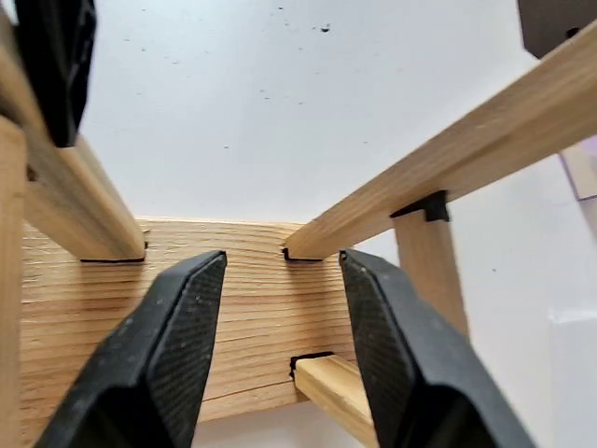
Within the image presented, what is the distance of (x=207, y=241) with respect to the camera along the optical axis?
0.602 ft

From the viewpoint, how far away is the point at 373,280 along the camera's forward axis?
0.071m

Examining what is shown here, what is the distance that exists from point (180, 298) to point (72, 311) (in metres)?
0.126

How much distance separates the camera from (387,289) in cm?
6.7

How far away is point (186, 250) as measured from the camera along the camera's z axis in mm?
177

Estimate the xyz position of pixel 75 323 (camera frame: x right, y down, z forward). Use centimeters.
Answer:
(-11.6, 4.4, 15.0)

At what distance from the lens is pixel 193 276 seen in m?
0.074

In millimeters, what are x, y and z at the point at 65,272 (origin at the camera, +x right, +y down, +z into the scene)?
(-123, 17, 153)

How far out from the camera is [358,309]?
0.080 m

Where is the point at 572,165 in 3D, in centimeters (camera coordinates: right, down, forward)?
(45.3, -12.2, 45.6)

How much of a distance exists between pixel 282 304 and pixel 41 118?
15.8cm

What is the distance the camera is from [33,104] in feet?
0.218

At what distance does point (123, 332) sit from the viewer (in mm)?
59

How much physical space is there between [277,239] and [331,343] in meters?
0.086

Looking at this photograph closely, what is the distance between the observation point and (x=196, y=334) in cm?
7.4
